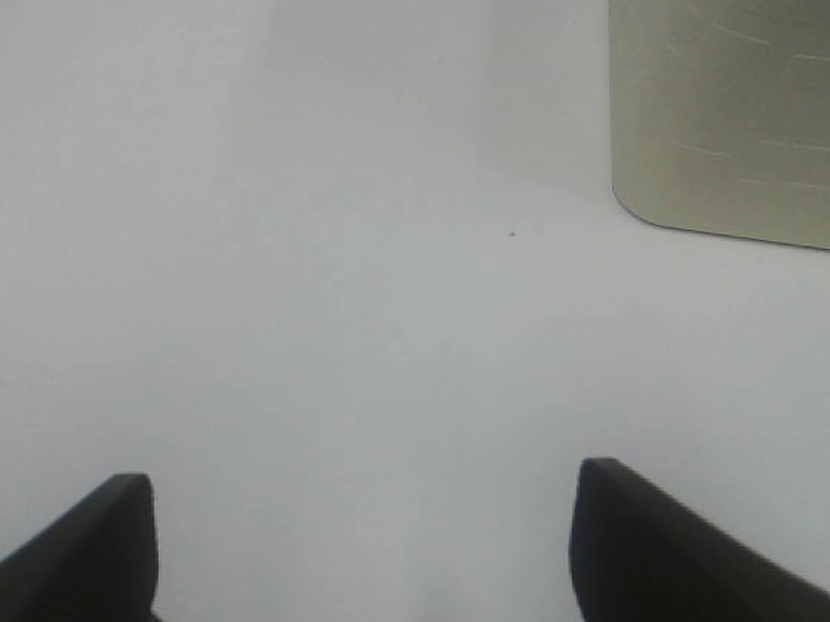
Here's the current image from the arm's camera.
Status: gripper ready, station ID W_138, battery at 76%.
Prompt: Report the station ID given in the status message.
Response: The station ID is W_138.

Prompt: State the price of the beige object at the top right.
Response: Can't tell its price from the photo.

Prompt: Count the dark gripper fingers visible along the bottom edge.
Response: There are two dark gripper fingers.

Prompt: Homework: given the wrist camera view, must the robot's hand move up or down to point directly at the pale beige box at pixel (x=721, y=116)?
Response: Looks like up.

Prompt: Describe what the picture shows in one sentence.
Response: A plain, pale grey-white surface fills most of the view, with part of a beige object with a rounded corner at the top right and two dark gripper fingers at the bottom.

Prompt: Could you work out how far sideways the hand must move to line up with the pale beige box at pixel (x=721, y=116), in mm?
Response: Should be 186mm to the right.

